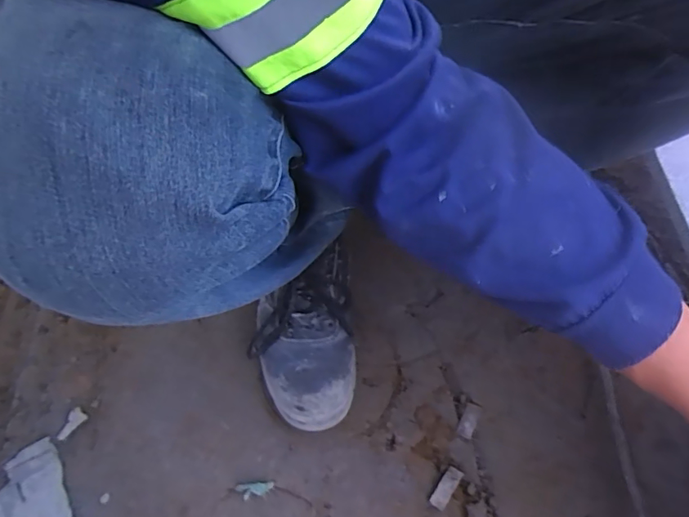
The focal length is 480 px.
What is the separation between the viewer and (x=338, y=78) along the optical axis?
0.224m

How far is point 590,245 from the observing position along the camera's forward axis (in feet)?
0.905

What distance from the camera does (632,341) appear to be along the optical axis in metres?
0.272

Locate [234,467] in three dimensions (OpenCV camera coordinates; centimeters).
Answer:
(-12.3, 23.5, 54.4)

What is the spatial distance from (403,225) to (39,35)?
0.194m

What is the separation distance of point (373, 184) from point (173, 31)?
0.131 m

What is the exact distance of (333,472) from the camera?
0.549 m

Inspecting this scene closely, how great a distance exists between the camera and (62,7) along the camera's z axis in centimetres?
17.1

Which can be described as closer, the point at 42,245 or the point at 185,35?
the point at 42,245

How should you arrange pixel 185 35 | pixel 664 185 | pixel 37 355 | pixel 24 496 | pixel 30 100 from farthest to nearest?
pixel 37 355 → pixel 24 496 → pixel 664 185 → pixel 185 35 → pixel 30 100

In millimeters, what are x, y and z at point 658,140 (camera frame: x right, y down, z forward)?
(284, -107, 440)

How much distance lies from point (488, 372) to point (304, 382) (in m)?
0.225

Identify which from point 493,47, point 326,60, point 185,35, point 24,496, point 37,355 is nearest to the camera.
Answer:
point 185,35

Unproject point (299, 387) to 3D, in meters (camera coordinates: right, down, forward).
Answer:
(-0.048, 0.139, 0.520)

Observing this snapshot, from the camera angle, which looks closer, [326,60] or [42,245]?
[42,245]

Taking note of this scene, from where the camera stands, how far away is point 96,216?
15.7cm

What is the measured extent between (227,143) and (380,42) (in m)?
0.099

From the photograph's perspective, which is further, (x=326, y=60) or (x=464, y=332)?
(x=464, y=332)

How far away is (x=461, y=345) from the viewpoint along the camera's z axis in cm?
59.8

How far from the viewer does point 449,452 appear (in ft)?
1.774

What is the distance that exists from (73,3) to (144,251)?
94 millimetres

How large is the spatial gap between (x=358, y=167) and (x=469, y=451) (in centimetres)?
40.8

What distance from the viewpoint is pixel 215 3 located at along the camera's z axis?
0.607 ft
